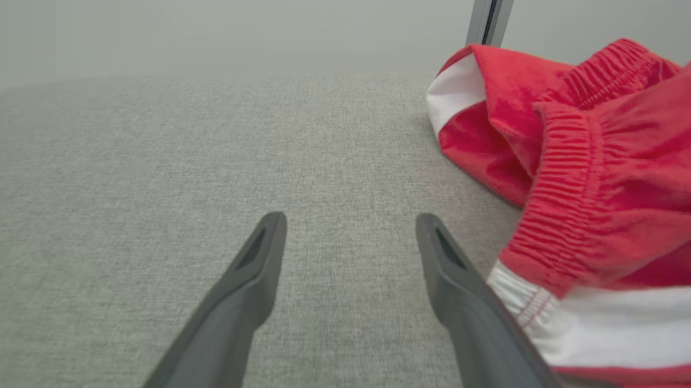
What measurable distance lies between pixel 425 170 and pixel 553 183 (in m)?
0.101

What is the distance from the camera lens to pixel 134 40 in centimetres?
61.6

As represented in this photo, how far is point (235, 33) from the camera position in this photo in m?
0.600

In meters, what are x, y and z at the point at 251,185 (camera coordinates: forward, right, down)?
(0.190, -0.051, -0.005)

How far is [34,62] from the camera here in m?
0.651

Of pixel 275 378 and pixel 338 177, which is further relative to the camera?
pixel 338 177

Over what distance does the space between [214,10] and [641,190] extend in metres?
0.654

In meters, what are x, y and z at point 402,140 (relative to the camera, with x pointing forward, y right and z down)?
(0.218, 0.037, -0.035)

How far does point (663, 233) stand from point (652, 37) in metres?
0.729

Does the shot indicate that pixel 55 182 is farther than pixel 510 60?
Yes

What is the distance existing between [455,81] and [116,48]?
0.674 m

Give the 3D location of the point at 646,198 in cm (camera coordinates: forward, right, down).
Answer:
(8.4, 7.9, 0.1)

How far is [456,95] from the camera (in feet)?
0.650

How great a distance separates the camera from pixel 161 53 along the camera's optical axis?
0.630 m

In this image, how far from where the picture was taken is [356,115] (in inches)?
9.71

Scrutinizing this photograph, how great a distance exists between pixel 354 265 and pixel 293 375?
1.94 inches

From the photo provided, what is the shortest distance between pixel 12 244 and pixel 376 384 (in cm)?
18.4

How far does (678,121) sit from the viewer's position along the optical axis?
86mm

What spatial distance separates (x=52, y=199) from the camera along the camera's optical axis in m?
0.189

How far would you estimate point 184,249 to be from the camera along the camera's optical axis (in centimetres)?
15.7

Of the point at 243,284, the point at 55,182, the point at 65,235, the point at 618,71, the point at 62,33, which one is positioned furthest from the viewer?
the point at 62,33

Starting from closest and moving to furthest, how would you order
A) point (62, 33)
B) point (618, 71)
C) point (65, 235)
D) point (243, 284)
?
point (243, 284) → point (618, 71) → point (65, 235) → point (62, 33)

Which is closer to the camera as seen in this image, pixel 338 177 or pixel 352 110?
pixel 338 177
